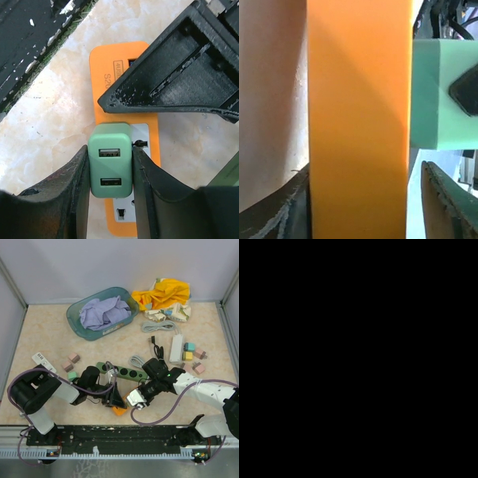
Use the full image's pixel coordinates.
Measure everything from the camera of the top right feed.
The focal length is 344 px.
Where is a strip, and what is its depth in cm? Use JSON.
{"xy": [356, 132], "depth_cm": 11.0}
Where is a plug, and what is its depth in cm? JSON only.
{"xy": [443, 93], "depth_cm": 12.3}
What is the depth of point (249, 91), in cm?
11.9
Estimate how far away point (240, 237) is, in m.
0.07
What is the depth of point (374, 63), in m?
0.11
